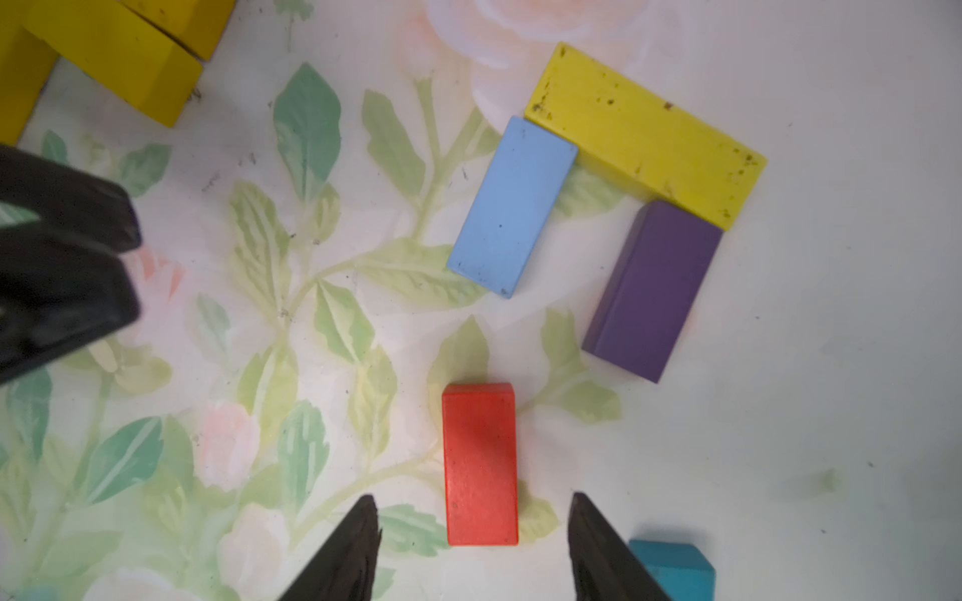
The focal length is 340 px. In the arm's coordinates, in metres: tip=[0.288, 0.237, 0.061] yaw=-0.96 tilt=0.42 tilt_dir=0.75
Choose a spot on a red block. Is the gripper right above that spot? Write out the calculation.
Red block: at (482, 463)
Where the gripper would land: (480, 445)
Gap right in the picture ≈ 0.000 m
Gap up in the picture ≈ -0.006 m
Picture right, in the arm's axes = (cos(yaw), sin(yaw)) = (cos(-0.96), sin(-0.96)) = (0.574, -0.819)
Picture up, in the arm's axes = (-sin(yaw), cos(yaw)) = (0.819, 0.574)
Move = gap right * picture right + gap up * picture up = 0.000 * (0.574, -0.819) + (-0.006) * (0.819, 0.574) = (-0.005, -0.003) m
Goal = tip + move = (0.288, 0.237) + (-0.005, -0.003) = (0.283, 0.234) m
Length of the move = sqrt((-0.005)^2 + (-0.003)^2) = 0.006 m
Lined up (within 0.02 m)? 0.006 < 0.02, so yes
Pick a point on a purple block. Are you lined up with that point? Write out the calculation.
Purple block: at (653, 292)
Where the gripper would land: (480, 445)
Gap right in the picture ≈ 0.065 m
Gap up in the picture ≈ 0.057 m
Picture right, in the arm's axes = (cos(yaw), sin(yaw)) = (cos(-0.96), sin(-0.96)) = (0.574, -0.819)
Picture up, in the arm's axes = (-sin(yaw), cos(yaw)) = (0.819, 0.574)
Move = gap right * picture right + gap up * picture up = 0.065 * (0.574, -0.819) + 0.057 * (0.819, 0.574) = (0.084, -0.021) m
Goal = tip + move = (0.288, 0.237) + (0.084, -0.021) = (0.372, 0.216) m
Length of the move = sqrt(0.084^2 + (-0.021)^2) = 0.087 m
Lined up (within 0.02 m)? 0.087 >= 0.02, so no
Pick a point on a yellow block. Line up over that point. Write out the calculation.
Yellow block: at (645, 134)
Where the gripper would land: (480, 445)
Gap right in the picture ≈ 0.060 m
Gap up in the picture ≈ 0.112 m
Picture right, in the arm's axes = (cos(yaw), sin(yaw)) = (cos(-0.96), sin(-0.96)) = (0.574, -0.819)
Picture up, in the arm's axes = (-sin(yaw), cos(yaw)) = (0.819, 0.574)
Move = gap right * picture right + gap up * picture up = 0.060 * (0.574, -0.819) + 0.112 * (0.819, 0.574) = (0.126, 0.015) m
Goal = tip + move = (0.288, 0.237) + (0.126, 0.015) = (0.414, 0.252) m
Length of the move = sqrt(0.126^2 + 0.015^2) = 0.127 m
Already lined up (within 0.02 m)? 0.127 >= 0.02, so no
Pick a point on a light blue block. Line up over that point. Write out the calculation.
Light blue block: at (511, 207)
Where the gripper would land: (480, 445)
Gap right in the picture ≈ 0.011 m
Gap up in the picture ≈ 0.087 m
Picture right, in the arm's axes = (cos(yaw), sin(yaw)) = (cos(-0.96), sin(-0.96)) = (0.574, -0.819)
Picture up, in the arm's axes = (-sin(yaw), cos(yaw)) = (0.819, 0.574)
Move = gap right * picture right + gap up * picture up = 0.011 * (0.574, -0.819) + 0.087 * (0.819, 0.574) = (0.078, 0.041) m
Goal = tip + move = (0.288, 0.237) + (0.078, 0.041) = (0.366, 0.278) m
Length of the move = sqrt(0.078^2 + 0.041^2) = 0.088 m
Already lined up (within 0.02 m)? 0.088 >= 0.02, so no
